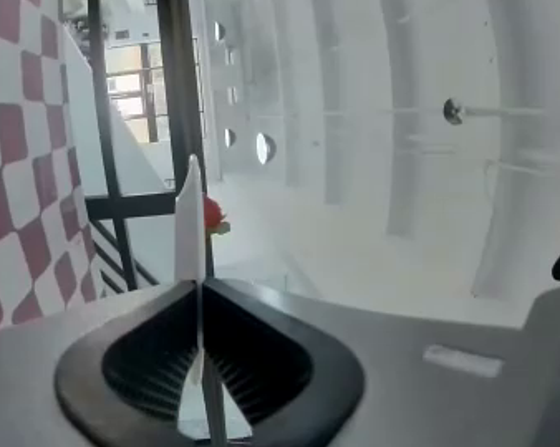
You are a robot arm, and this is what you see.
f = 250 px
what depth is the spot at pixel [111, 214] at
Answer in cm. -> 58.5
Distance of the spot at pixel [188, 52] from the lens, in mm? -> 494
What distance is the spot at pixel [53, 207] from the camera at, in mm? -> 335
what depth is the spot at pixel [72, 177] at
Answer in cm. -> 40.6
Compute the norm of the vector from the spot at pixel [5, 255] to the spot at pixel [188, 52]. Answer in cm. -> 58.8
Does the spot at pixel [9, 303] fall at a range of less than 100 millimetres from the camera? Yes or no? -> no
